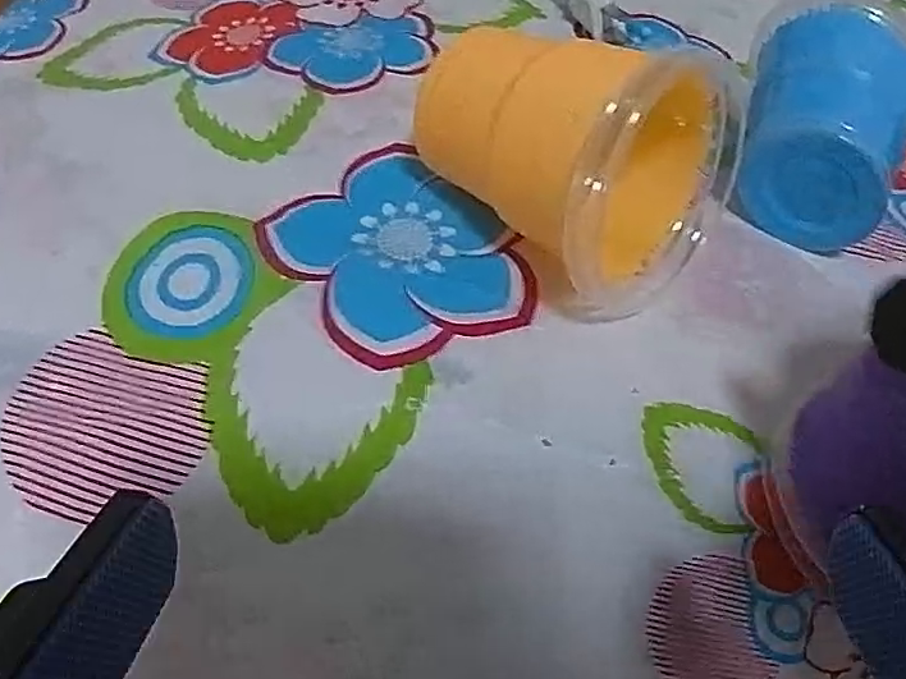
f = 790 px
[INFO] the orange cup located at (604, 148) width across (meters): 0.06
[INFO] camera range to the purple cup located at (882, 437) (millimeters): 148
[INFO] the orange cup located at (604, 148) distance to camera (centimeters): 19
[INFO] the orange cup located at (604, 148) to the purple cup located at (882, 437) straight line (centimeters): 9
